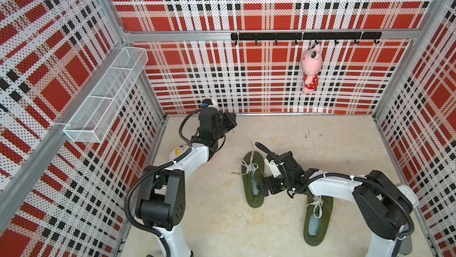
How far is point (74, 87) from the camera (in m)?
0.697
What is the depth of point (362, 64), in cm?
104.9
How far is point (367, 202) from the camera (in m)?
0.488
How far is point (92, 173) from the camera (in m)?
0.762
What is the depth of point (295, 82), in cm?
114.1
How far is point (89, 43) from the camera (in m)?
0.756
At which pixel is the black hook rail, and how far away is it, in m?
(356, 37), 0.908 m
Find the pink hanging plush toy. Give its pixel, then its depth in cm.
(311, 56), 91.9 cm
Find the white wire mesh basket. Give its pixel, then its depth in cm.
(89, 124), 69.3 cm
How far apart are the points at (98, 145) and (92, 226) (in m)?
0.272
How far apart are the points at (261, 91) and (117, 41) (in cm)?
65.3
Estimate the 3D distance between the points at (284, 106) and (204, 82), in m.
0.450
